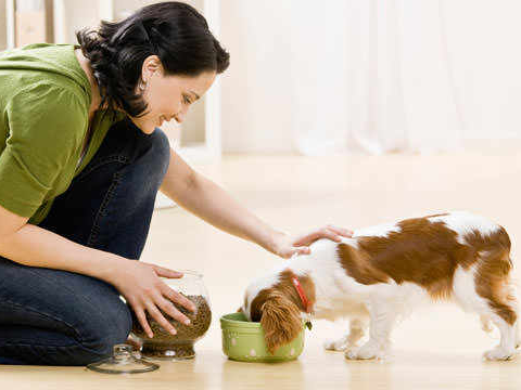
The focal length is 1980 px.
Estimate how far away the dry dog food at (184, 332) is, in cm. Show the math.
Edges: (132, 322), (211, 322)
Physical size ~ 14.4 cm
Apparent size = 211 - 132 = 79 px
Distance from the camera = focal length * physical size / apparent size = 1980 * 14.4 / 79 = 360.9 cm
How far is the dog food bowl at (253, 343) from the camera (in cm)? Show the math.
Edges: (221, 333), (304, 347)
Physical size ~ 15.3 cm
Apparent size = sqrt((304 - 221)**2 + (347 - 333)**2) = 84 px
Distance from the camera = focal length * physical size / apparent size = 1980 * 15.3 / 84 = 360.6 cm
